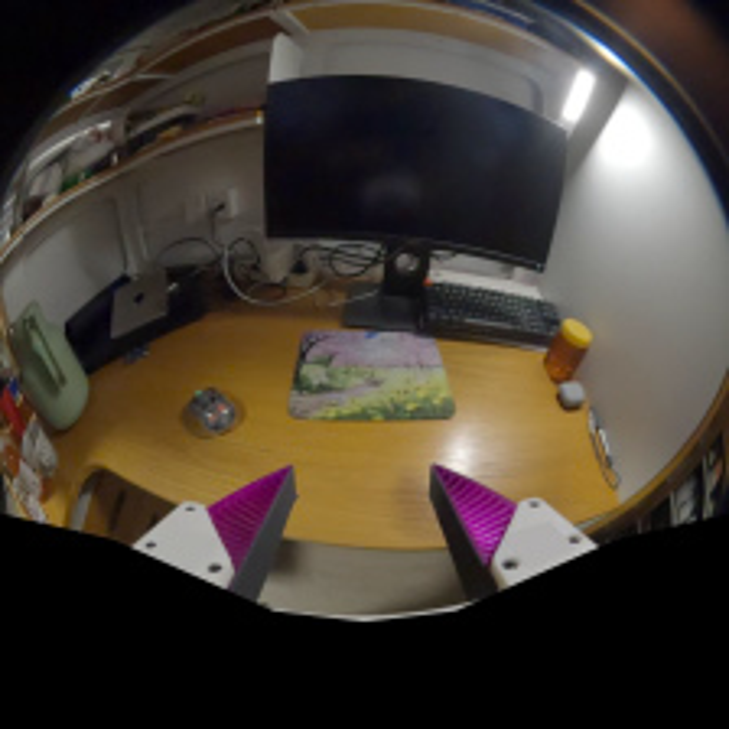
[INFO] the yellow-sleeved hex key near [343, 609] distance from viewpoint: No yellow-sleeved hex key in this image
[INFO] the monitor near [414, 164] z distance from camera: 38.1 cm
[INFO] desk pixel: [196, 353]
